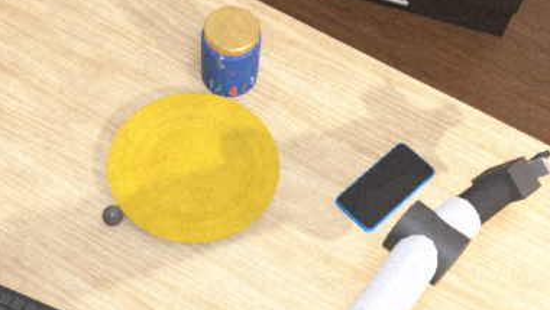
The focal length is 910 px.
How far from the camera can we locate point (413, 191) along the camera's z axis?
1.339 meters

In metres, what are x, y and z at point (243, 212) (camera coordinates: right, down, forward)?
(-0.045, 0.082, 1.297)

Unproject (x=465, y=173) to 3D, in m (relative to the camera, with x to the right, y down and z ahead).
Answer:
(0.284, 0.028, 1.371)

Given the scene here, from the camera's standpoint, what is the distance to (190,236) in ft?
4.165

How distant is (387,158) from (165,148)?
0.331 meters

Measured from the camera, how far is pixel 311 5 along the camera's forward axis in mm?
2563

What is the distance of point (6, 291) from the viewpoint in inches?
47.56

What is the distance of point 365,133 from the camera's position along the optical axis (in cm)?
139.3

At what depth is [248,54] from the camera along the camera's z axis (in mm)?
1324

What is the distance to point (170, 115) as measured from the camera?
4.500ft

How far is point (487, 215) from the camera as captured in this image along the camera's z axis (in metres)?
1.181
